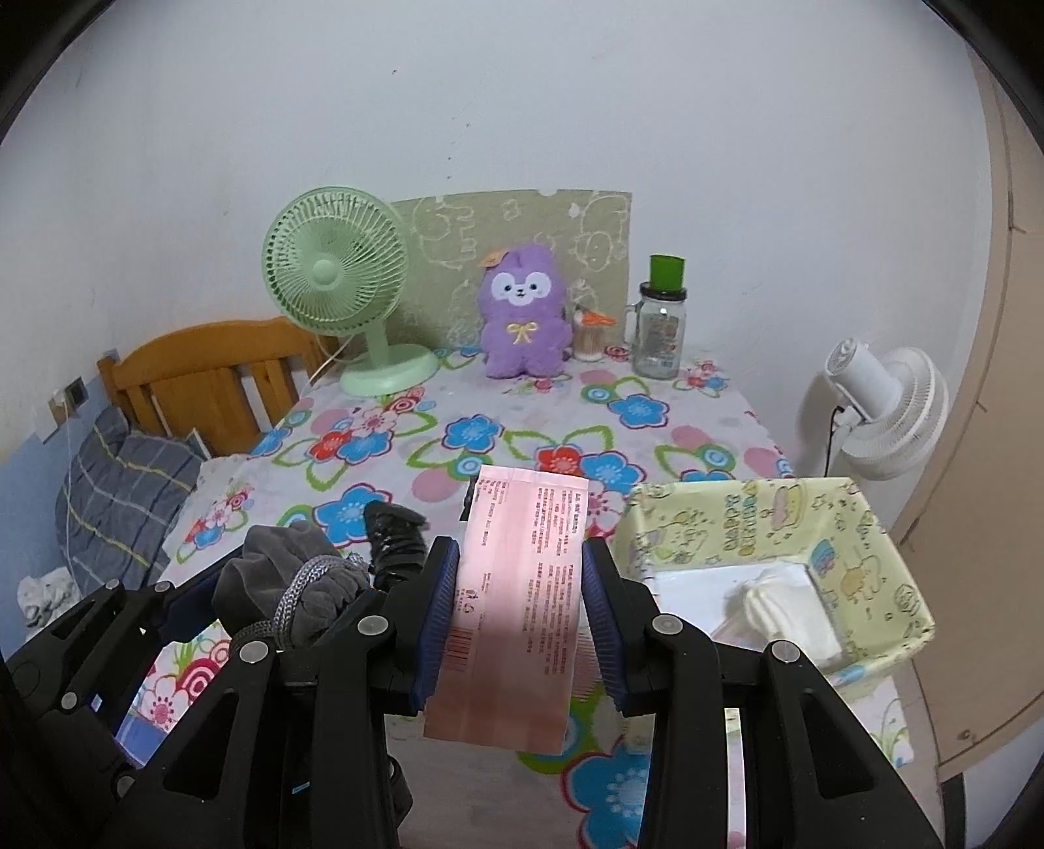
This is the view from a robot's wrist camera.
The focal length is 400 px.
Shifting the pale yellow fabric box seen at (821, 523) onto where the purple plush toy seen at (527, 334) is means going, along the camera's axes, 0.234 m to the left, 0.227 m up and 0.317 m forward.
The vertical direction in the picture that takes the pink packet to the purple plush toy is up.
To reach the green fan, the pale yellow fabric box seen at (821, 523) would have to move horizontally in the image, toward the left.
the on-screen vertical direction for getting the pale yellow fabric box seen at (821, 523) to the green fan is up
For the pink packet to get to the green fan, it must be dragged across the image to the left.
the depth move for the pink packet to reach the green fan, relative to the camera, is farther
